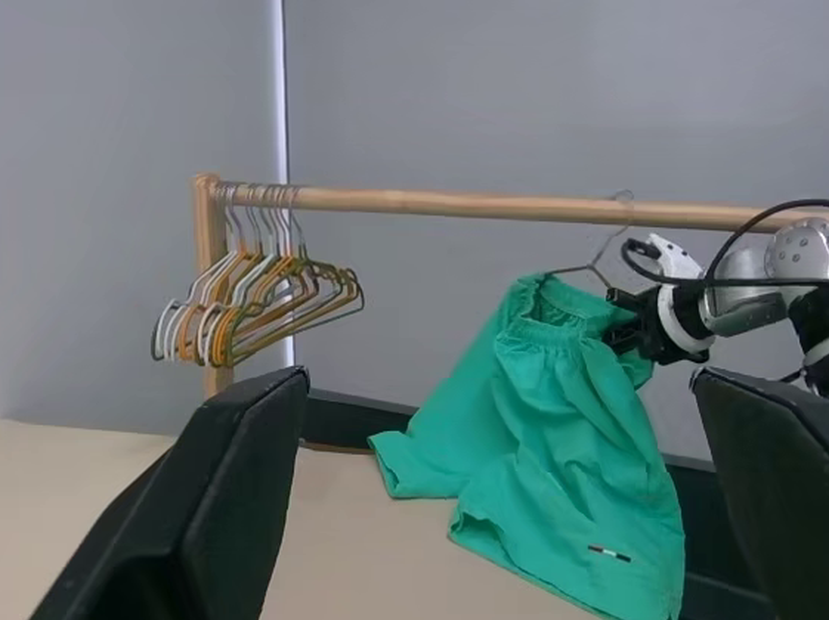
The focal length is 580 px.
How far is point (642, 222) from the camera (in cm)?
53.7
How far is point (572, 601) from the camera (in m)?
0.467
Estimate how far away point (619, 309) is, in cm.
57.1
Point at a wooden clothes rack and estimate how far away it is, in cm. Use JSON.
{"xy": [488, 204], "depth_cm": 59.3}
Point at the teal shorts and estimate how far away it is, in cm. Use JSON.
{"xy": [563, 428], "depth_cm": 59.1}
